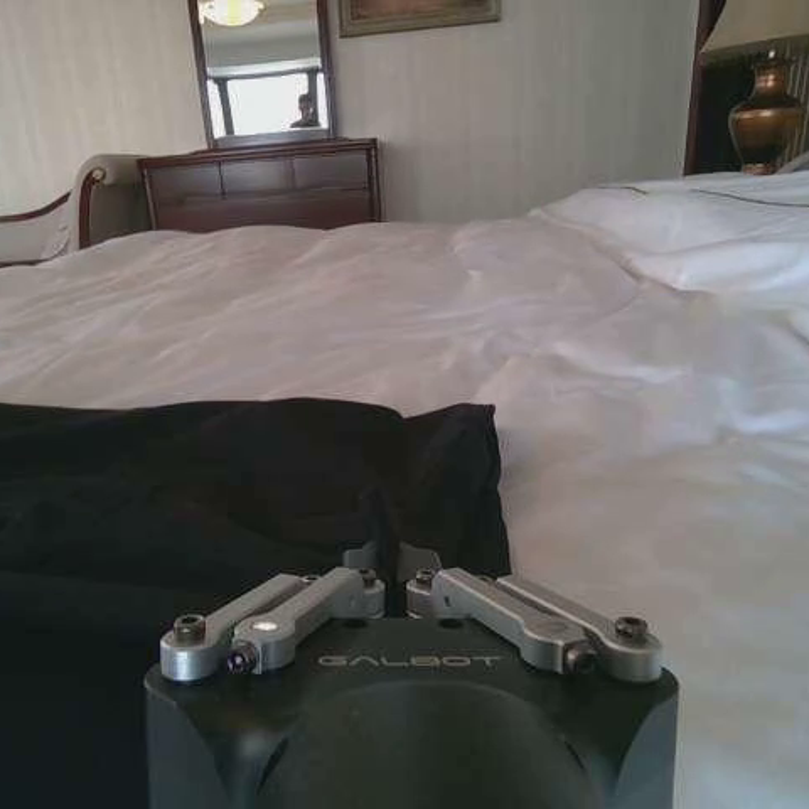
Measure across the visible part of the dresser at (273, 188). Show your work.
Physical span: about 113.9 cm
Edges: (147, 200), (378, 179)
Span in the image = sqrt((378 - 147)^2 + (200 - 179)^2) = 232 px
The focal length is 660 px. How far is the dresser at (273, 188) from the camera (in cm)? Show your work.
Depth = focal length * physical span / span in the image = 660 * 113.9 / 232 = 324.0 cm
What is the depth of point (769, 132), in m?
2.142
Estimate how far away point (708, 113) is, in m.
3.180
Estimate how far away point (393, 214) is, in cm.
361.3
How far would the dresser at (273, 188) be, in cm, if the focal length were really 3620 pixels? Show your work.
Depth = focal length * physical span / span in the image = 3620 * 113.9 / 232 = 1777.2 cm
